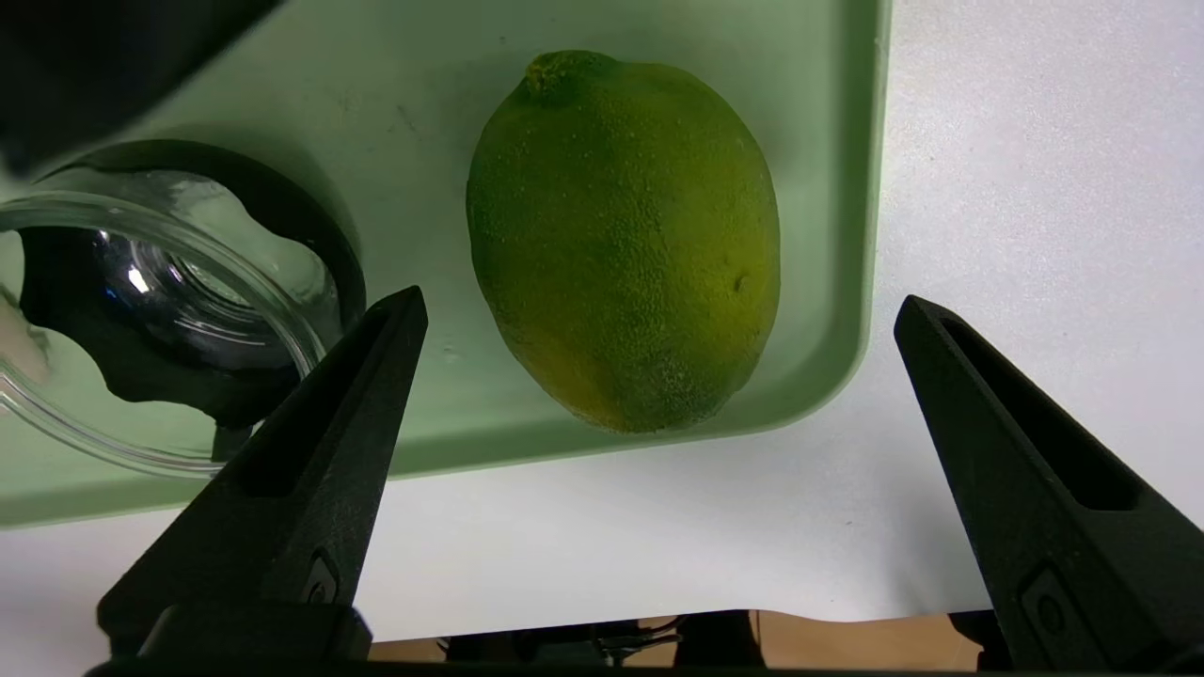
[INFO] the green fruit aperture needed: 5.8 cm.
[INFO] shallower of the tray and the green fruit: The green fruit.
